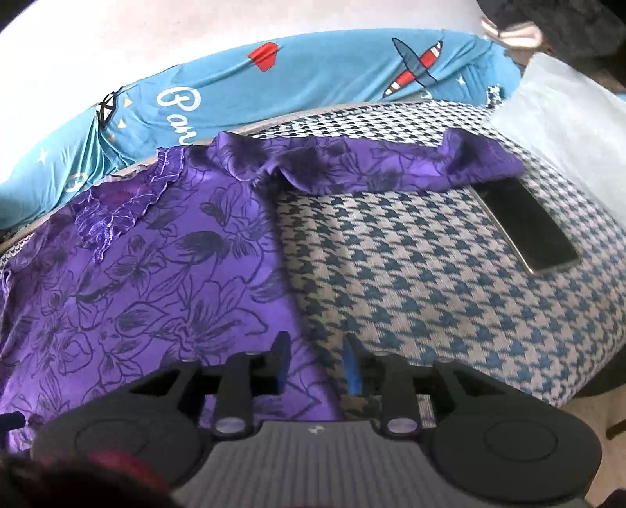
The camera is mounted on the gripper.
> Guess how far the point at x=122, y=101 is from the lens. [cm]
40.6 cm from the camera.
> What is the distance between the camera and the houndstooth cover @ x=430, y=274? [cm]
Its depth is about 23.5 cm.
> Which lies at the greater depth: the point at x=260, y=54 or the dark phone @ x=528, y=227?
The point at x=260, y=54 sits farther back.
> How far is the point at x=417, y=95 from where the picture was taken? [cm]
That's 50.5 cm.
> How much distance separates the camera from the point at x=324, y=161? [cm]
Roughly 34.4 cm from the viewpoint.
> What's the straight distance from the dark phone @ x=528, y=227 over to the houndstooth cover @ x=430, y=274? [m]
approx 0.138 m
